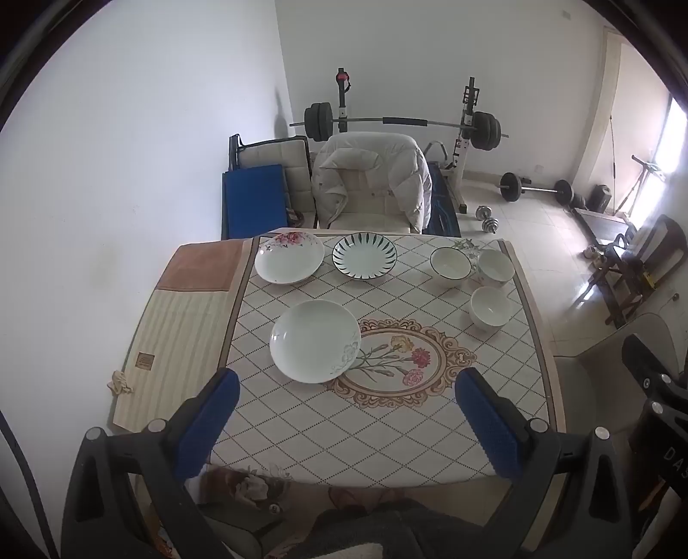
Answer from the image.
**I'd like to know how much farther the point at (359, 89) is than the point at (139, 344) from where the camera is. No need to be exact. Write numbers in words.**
One hundred five centimetres.

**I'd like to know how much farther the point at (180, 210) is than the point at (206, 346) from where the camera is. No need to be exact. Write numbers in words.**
Twenty-two centimetres.

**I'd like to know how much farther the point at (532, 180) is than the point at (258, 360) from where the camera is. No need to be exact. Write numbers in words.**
One hundred fifty-two centimetres.

